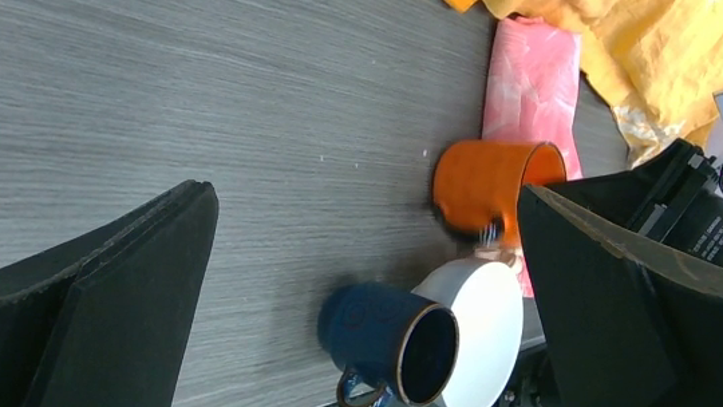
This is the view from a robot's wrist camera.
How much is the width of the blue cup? 85 millimetres
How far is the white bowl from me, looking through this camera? 400 millimetres
